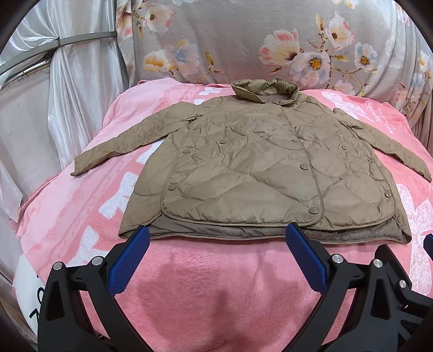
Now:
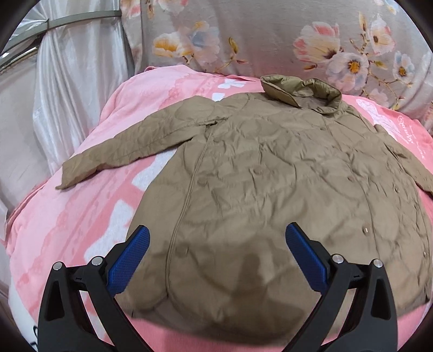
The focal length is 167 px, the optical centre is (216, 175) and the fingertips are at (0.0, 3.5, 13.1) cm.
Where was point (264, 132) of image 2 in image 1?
[229, 120]
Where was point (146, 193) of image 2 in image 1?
[145, 165]
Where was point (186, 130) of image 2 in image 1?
[173, 124]
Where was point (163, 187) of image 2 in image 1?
[158, 159]
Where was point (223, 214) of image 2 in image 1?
[198, 164]
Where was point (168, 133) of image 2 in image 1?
[161, 128]
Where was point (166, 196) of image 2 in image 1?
[160, 164]
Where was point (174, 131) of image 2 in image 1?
[165, 126]
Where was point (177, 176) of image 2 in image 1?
[168, 150]
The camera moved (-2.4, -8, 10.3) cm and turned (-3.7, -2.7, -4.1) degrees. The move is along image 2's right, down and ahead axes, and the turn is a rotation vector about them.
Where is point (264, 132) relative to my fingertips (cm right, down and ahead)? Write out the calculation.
In image 1: (229, 120)
Lens distortion: small
With the camera's turn undone = (229, 120) rotated by (3.7, 2.7, 4.1) degrees = (242, 109)
Disparity in y = 109 - 132 = -23 px
Pixels from centre = 109 - 175 = -66 px
Depth = (focal length * move down - pixels from centre * move ahead) / disparity = (167 * (-8) - (-66) * 10.3) / (-23) = (-1336 - (-679.8)) / (-23) = -656.2 / (-23) = 28.5 cm
Right of the camera: about 8.5 cm
Down from the camera: about -7.7 cm
From the fingertips = (right, down, depth) - fingertips = (8.5, -7.7, 28.5) - (0.0, 3.5, 13.1) = (8.5, -11.2, 15.4) cm
Between the fingers? no
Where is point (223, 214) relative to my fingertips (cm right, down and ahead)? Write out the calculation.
In image 1: (198, 164)
Lens distortion: small
With the camera's turn undone = (198, 164) rotated by (3.7, 2.7, 4.1) degrees = (207, 152)
Disparity in y = 152 - 214 = -62 px
Pixels from centre = 152 - 175 = -23 px
Depth = (focal length * move down - pixels from centre * move ahead) / disparity = (167 * (-8) - (-23) * 10.3) / (-62) = (-1336 - (-236.9)) / (-62) = -1099.1 / (-62) = 17.7 cm
Right of the camera: about 0.8 cm
Down from the camera: about 4.3 cm
From the fingertips = (right, down, depth) - fingertips = (0.8, 4.3, 17.7) - (0.0, 3.5, 13.1) = (0.8, 0.8, 4.6) cm
Between the fingers? no
